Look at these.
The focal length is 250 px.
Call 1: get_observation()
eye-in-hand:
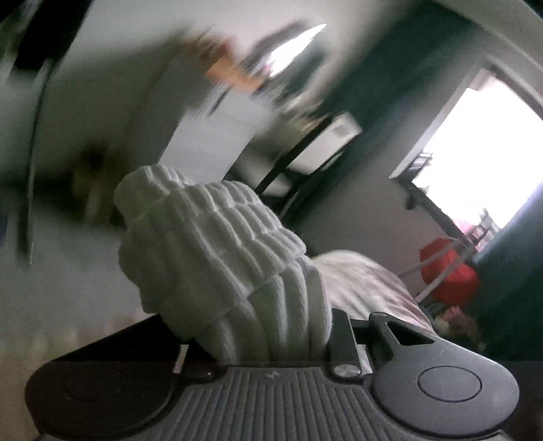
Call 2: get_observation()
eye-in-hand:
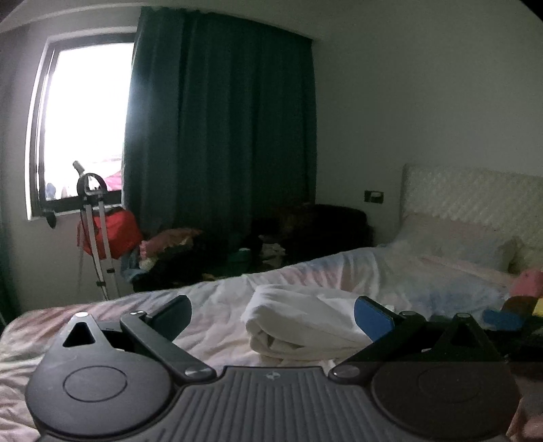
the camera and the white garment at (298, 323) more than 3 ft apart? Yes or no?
No
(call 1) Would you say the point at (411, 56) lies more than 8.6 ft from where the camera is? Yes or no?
No
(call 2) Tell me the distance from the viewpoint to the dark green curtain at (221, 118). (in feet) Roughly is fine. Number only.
6
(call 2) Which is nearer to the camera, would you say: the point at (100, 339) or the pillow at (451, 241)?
point at (100, 339)
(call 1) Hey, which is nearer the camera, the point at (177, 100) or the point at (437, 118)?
point at (177, 100)
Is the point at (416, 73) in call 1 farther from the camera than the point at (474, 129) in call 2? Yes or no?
Yes
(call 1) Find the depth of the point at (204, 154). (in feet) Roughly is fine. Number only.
3
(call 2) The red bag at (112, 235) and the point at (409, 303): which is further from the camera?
red bag at (112, 235)
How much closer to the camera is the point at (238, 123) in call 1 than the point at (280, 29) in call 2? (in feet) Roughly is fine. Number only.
3
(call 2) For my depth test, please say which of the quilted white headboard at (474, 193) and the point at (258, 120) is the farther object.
point at (258, 120)
